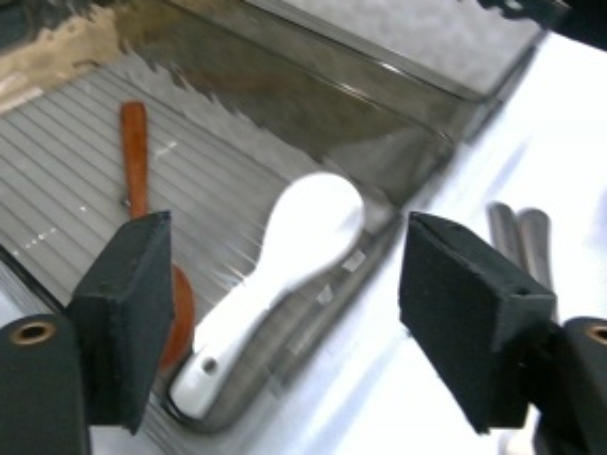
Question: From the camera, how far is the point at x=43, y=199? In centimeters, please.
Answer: The point at x=43, y=199 is at a depth of 24.1 cm.

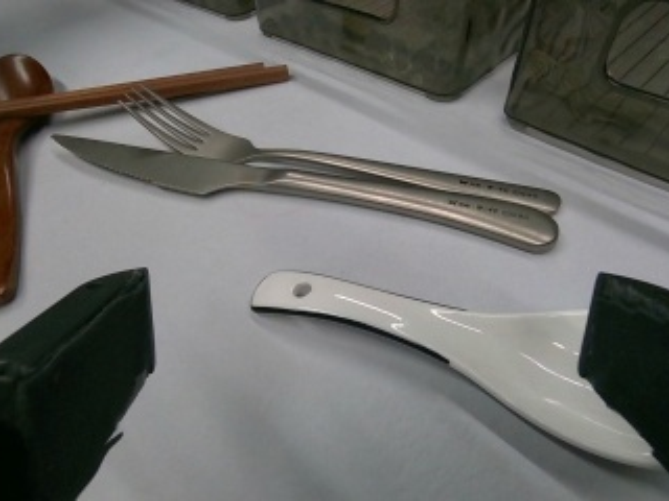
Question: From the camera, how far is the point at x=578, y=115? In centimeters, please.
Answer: The point at x=578, y=115 is at a depth of 18.3 cm.

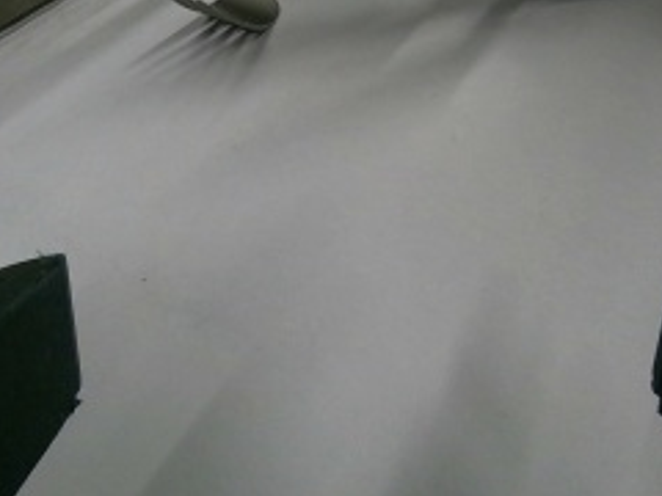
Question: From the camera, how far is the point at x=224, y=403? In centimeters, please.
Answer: The point at x=224, y=403 is at a depth of 13.4 cm.

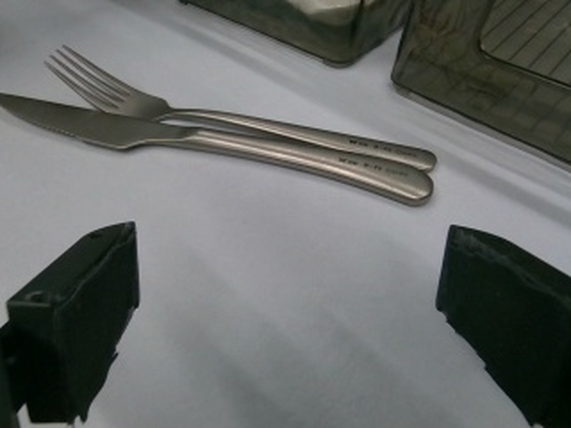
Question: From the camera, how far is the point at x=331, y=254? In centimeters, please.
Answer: The point at x=331, y=254 is at a depth of 14.6 cm.

